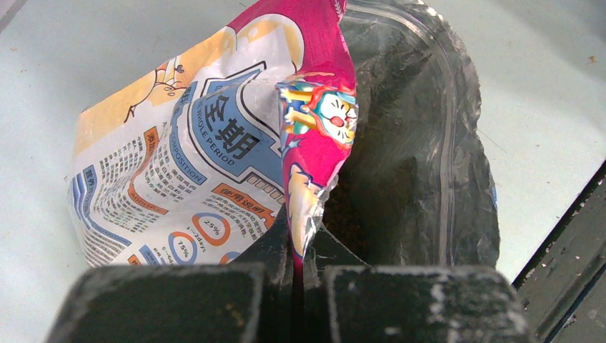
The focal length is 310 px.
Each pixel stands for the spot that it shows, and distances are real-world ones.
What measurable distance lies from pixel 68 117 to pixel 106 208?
0.889 ft

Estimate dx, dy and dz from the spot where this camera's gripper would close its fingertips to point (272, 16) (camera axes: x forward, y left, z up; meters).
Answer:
(0.009, 0.014, 0.098)

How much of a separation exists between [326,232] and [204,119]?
8.5cm

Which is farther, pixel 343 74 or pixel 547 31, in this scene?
pixel 547 31

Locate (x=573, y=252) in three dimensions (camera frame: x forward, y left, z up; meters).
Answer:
(0.353, -0.311, -0.093)

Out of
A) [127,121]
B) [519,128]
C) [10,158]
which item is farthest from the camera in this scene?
[10,158]

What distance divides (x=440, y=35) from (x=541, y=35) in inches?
11.00

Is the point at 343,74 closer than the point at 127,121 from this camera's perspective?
Yes

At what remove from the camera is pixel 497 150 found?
36.5 cm

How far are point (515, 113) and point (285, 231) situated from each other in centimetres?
38.1

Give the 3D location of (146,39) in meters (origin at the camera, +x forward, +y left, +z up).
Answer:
(0.395, 0.206, 0.172)

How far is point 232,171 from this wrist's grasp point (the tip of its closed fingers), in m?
0.039

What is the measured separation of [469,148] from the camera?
0.181 meters

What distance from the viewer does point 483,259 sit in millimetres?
168

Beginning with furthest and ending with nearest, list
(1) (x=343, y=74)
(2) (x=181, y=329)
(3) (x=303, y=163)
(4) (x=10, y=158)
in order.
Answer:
(4) (x=10, y=158) → (1) (x=343, y=74) → (3) (x=303, y=163) → (2) (x=181, y=329)

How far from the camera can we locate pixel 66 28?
1.316 ft

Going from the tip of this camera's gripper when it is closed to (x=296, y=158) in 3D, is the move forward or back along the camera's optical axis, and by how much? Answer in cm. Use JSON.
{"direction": "back", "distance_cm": 5.4}

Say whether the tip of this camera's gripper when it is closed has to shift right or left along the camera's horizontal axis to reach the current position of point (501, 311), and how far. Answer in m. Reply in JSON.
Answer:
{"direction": "right", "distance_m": 0.023}

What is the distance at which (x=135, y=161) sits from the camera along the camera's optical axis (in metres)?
0.196

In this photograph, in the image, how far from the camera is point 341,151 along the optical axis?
100mm

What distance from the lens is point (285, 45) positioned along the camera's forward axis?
0.149 meters

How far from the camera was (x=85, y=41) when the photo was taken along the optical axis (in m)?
0.399

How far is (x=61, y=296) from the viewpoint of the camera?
382 mm

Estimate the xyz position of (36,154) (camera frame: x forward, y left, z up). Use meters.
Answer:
(0.394, 0.349, 0.023)

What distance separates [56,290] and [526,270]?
22.58 inches

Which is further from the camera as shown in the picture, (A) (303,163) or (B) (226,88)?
(B) (226,88)

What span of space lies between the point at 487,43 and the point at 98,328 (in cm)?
45.5
